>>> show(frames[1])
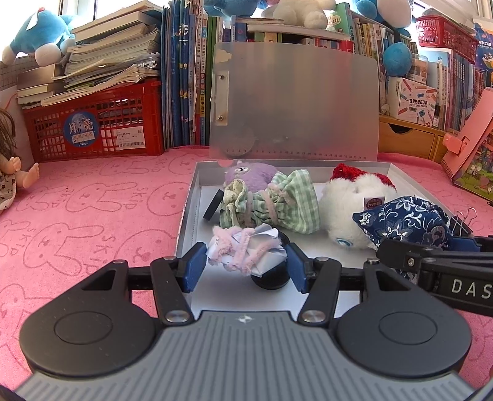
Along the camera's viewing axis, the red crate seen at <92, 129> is 15 inches out.
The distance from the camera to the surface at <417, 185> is 10 inches.
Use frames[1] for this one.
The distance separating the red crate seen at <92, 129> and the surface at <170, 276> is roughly 17 inches.
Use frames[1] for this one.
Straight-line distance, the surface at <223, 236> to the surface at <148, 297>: 3 inches.
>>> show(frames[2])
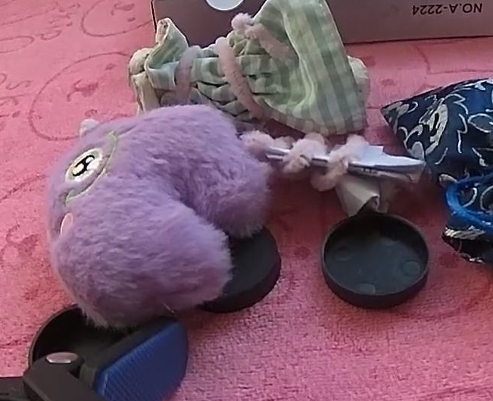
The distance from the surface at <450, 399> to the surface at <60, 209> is 5 inches.
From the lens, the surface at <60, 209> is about 7 inches away.
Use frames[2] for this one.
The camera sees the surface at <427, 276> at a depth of 6 inches.
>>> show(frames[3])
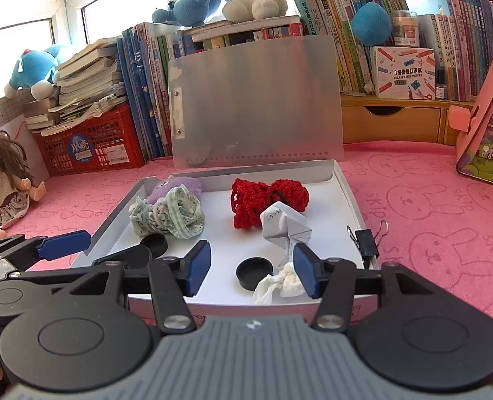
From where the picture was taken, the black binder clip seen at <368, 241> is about 8 inches away.
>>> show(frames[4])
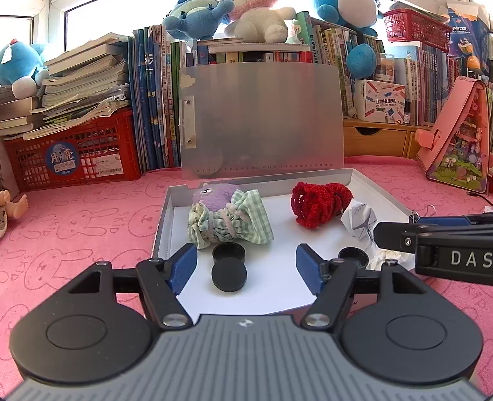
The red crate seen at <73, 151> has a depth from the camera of 16 inches.
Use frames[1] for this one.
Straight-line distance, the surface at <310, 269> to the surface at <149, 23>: 17 inches.
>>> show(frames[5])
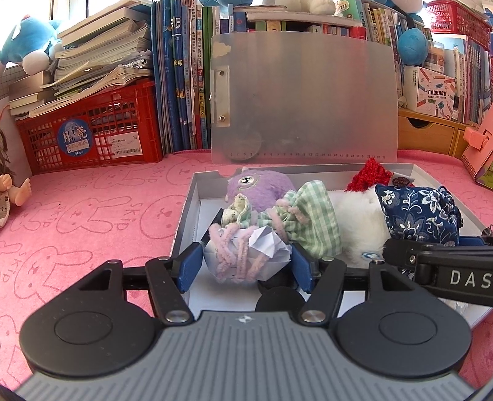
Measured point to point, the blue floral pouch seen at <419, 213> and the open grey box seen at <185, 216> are 7 inches apart.
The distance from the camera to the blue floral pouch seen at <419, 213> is 5 inches.
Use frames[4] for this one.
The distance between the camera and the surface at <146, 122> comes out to 17 inches.
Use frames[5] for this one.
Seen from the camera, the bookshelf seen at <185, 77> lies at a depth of 13 inches.
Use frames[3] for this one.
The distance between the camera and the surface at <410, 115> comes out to 15 inches.
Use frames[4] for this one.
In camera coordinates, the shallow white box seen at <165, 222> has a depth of 11 inches.
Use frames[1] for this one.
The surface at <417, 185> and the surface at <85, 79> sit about 22 inches from each other.
